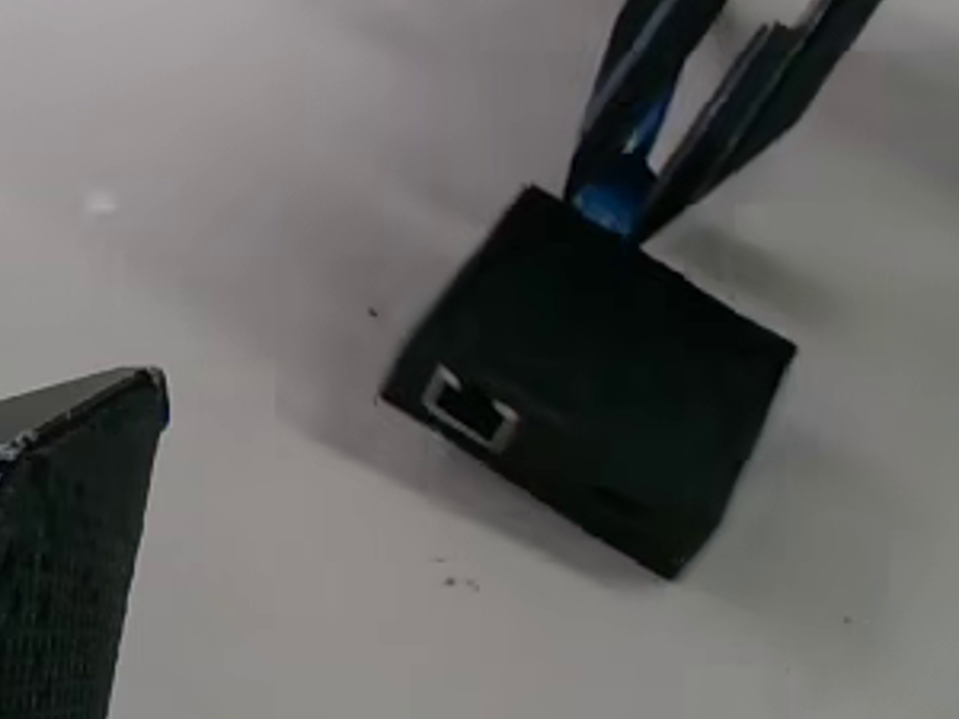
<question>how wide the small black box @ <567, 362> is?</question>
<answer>approximately 2.2 in</answer>
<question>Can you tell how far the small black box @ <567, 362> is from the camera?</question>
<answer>approximately 8.0 in</answer>
